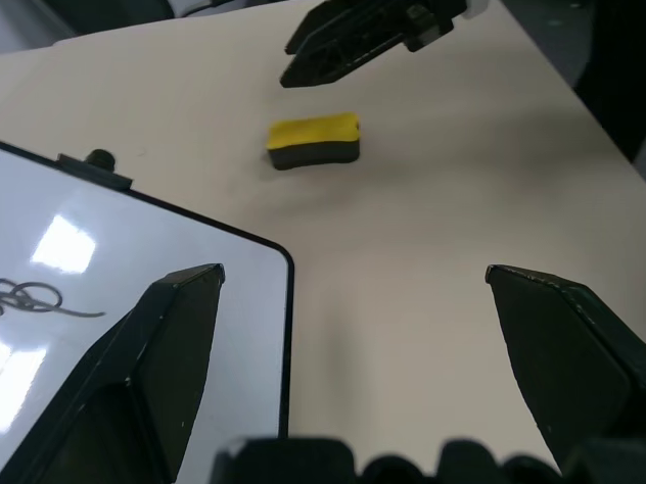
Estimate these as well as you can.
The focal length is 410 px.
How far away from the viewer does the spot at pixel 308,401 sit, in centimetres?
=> 19.5
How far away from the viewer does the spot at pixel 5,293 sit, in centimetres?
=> 13.6
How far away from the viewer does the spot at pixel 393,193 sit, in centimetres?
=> 28.2
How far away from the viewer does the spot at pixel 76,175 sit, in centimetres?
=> 17.4
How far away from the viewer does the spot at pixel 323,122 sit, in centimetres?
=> 30.2
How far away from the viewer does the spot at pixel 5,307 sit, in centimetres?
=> 13.4
